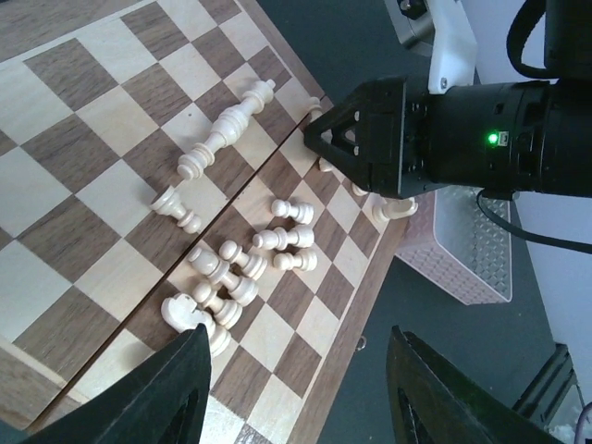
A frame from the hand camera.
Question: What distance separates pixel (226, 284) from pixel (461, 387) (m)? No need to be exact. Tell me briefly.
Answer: From pixel (226, 284) to pixel (461, 387) it is 0.15 m.

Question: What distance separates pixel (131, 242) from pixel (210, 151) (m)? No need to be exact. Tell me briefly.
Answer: From pixel (131, 242) to pixel (210, 151) it is 0.07 m.

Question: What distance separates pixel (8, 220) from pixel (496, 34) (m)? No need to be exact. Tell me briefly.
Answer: From pixel (8, 220) to pixel (496, 34) it is 0.80 m.

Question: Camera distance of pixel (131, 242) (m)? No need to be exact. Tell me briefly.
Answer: Looking through the camera, pixel (131, 242) is about 0.18 m away.

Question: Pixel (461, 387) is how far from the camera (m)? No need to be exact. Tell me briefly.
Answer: The range from the camera to pixel (461, 387) is 0.06 m.

